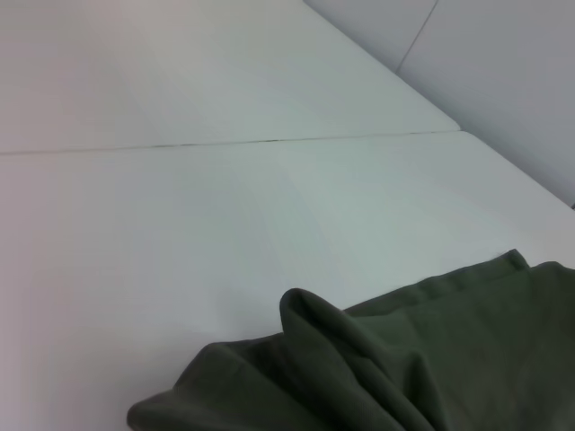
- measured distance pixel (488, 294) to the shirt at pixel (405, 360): 0.182 m.
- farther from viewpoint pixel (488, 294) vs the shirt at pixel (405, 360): Pixel (488, 294).
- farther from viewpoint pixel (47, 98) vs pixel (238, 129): Pixel (238, 129).
